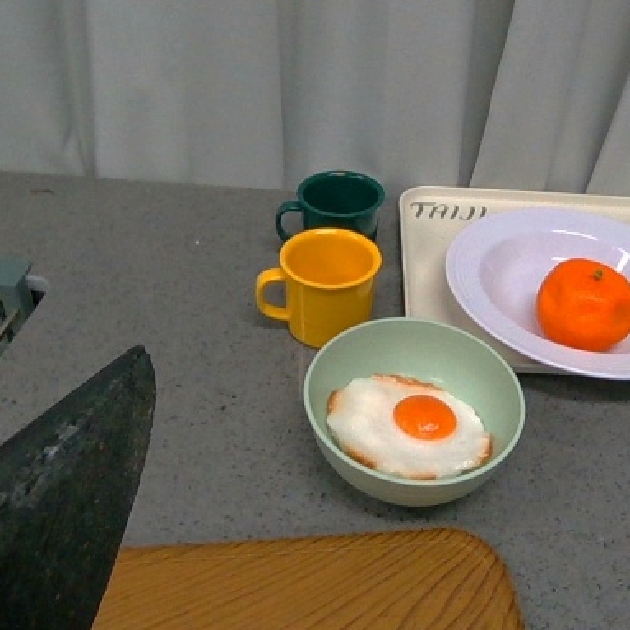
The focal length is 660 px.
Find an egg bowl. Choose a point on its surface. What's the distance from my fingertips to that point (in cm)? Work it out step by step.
Where the fingertips would meet: at (429, 370), depth ≈ 10.2 cm
Egg bowl: at (413, 415), depth ≈ 42.7 cm
Forward = object depth - fingertip depth = 42.7 - 10.2 = 32.5 cm
Right of the fingertips ≈ 2.3 cm
Down from the fingertips ≈ 8.8 cm
Total distance = sqrt(forward^2 + right^2 + down^2) = sqrt(32.5^2 + 2.3^2 + 8.8^2) = 33.7 cm
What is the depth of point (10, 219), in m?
0.659
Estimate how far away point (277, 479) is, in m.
0.411
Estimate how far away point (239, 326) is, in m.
0.534
